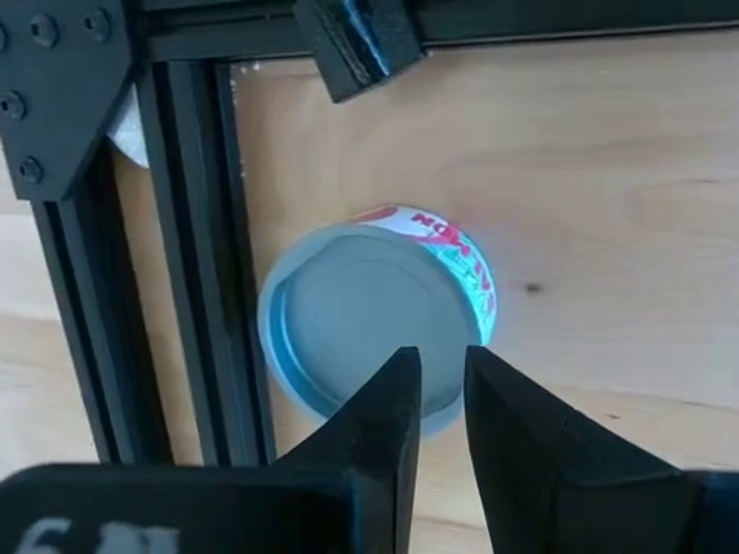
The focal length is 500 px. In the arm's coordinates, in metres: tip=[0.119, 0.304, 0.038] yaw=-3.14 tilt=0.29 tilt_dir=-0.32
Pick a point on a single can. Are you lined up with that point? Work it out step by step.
Single can: at (376, 331)
Spot straight below the gripper: (454, 335)
Error right in the picture ≈ -0.021 m
Error up in the picture ≈ -0.002 m
Picture right, in the arm's axes = (cos(yaw), sin(yaw)) = (cos(-3.14), sin(-3.14)) = (-1.000, -0.002)
Picture up, in the arm's axes = (-sin(yaw), cos(yaw)) = (0.002, -1.000)
Move = error right * picture right + error up * picture up = -0.021 * (-1.000, -0.002) + (-0.002) * (0.002, -1.000) = (0.021, 0.002) m
Target = tip + move = (0.119, 0.304) + (0.021, 0.002) = (0.140, 0.306) m
Distance to move = sqrt(0.021^2 + 0.002^2) = 0.021 m
Lined up (within 0.02 m)? 0.021 >= 0.02, so no
